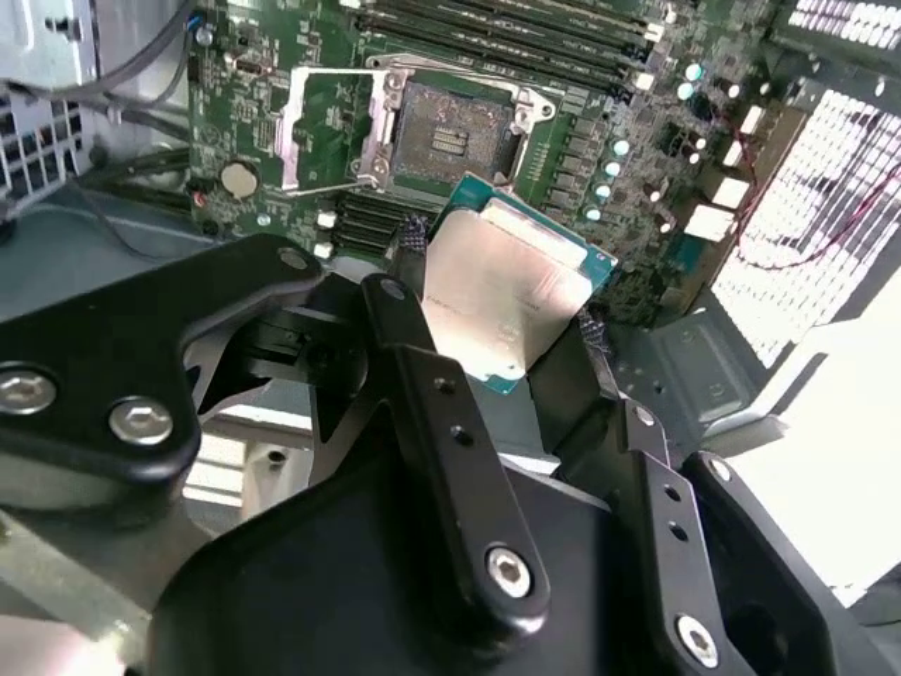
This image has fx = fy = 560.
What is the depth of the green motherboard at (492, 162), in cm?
32.0
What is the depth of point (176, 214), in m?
0.352
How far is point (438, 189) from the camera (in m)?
0.325
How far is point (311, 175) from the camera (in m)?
0.324
